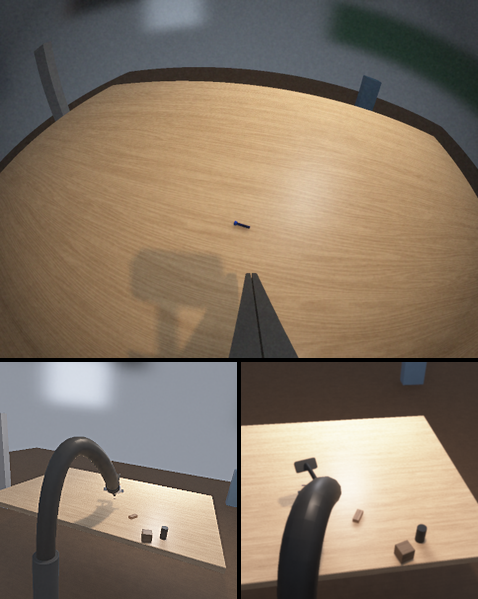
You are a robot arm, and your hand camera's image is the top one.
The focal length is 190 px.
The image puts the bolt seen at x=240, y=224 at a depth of 19 cm.
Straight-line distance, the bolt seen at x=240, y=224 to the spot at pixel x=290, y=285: 8 cm.
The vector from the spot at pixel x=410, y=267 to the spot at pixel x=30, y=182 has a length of 61 cm.
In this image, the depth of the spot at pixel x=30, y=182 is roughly 21 cm.
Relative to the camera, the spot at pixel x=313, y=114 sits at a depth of 39 cm.
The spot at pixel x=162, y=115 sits 37 cm from the camera.
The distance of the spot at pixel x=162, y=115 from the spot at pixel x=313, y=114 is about 33 cm.
